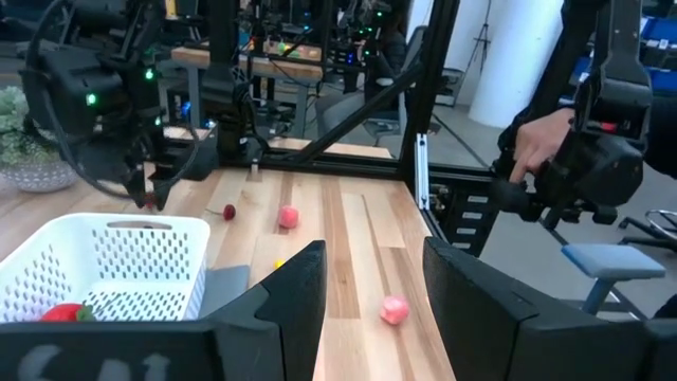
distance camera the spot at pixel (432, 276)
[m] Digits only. 0.097
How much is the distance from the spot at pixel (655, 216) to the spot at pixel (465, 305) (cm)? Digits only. 335.2
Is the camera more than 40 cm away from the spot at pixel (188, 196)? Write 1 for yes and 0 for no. 1
